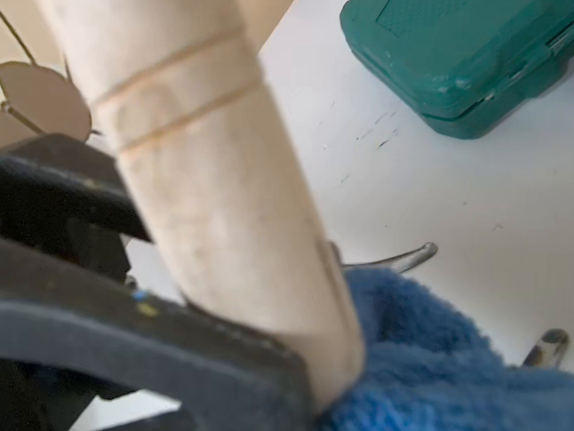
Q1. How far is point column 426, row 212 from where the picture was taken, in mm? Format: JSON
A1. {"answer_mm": 316}

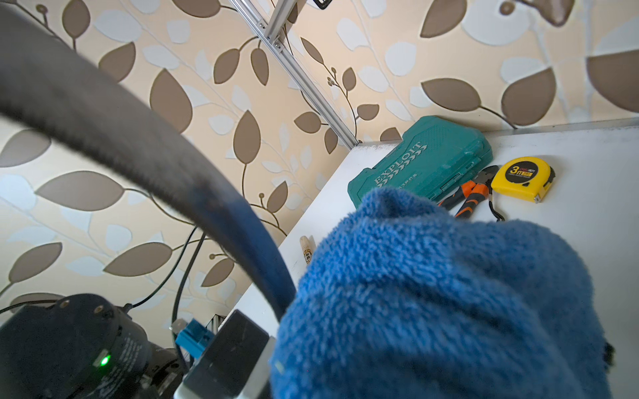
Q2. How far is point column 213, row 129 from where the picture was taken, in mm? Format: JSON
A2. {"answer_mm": 677}

